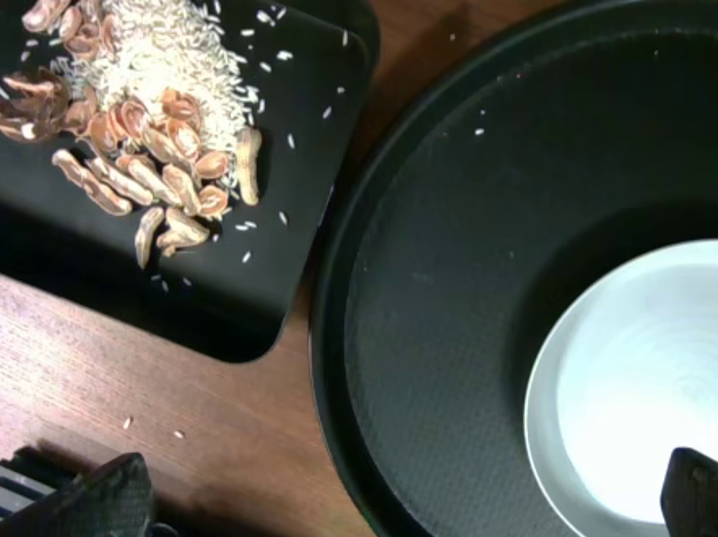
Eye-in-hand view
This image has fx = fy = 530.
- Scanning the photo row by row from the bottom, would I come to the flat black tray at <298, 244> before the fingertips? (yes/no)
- no
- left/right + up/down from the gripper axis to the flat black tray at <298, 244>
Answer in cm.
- 6.4 cm to the left, then 3.3 cm down
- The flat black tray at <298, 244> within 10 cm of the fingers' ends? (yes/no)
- no
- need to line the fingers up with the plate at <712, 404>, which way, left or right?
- right
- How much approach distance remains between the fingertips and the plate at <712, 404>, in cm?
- 16.7 cm
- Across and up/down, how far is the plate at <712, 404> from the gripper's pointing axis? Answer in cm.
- 16.9 cm to the right, then 11.4 cm down
